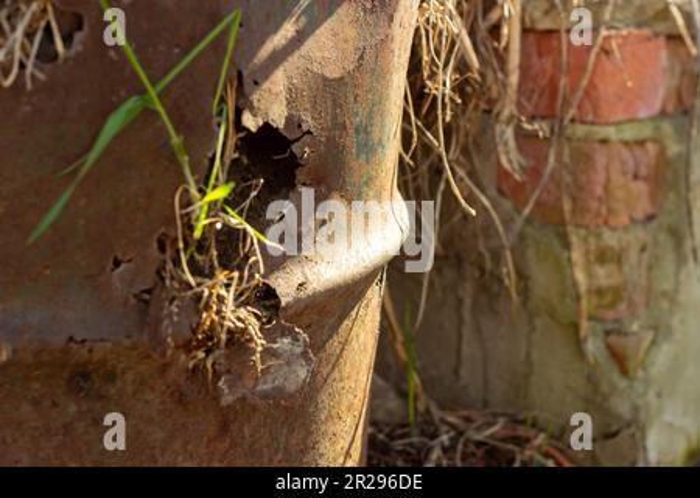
Q: Which is the far one, the red brick seen at [612, 80] or the green grass blade seen at [120, 123]?
A: red brick
Q: What is the longest measurement of the green grass blade seen at [120, 123] (metres)? Leave out the unit.
A: 0.18
